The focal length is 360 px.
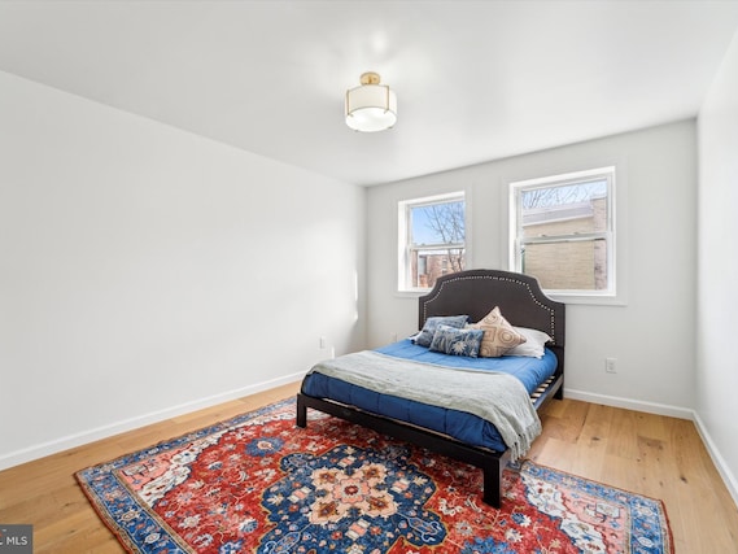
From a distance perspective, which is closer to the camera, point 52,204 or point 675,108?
point 52,204

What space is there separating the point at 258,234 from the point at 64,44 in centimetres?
203

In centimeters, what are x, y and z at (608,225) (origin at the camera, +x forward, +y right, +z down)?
(348, 225, -49)

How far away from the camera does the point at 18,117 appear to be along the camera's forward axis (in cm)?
227

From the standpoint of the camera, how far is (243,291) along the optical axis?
3588 millimetres

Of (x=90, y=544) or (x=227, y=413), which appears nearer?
(x=90, y=544)

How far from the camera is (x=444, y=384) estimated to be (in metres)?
2.40

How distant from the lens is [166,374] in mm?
3001

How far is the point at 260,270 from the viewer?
374cm

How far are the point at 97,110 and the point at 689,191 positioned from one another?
4668 mm

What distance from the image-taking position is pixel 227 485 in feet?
6.65

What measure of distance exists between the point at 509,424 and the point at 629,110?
2582 millimetres

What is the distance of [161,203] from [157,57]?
121 centimetres

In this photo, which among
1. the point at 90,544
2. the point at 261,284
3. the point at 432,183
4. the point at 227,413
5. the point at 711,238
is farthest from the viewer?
the point at 432,183

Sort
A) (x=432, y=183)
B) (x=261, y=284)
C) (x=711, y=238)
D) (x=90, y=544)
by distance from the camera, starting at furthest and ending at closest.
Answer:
(x=432, y=183)
(x=261, y=284)
(x=711, y=238)
(x=90, y=544)

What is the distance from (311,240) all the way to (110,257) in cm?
209

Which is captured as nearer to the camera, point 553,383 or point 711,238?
point 711,238

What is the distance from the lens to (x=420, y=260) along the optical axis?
190 inches

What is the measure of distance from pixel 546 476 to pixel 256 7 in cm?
298

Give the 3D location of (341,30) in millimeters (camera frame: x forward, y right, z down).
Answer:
(1893, -147, -1290)

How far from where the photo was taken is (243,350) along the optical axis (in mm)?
3570

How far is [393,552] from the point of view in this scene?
155cm

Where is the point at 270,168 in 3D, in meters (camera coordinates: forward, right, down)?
(3.85, -1.06, -1.17)
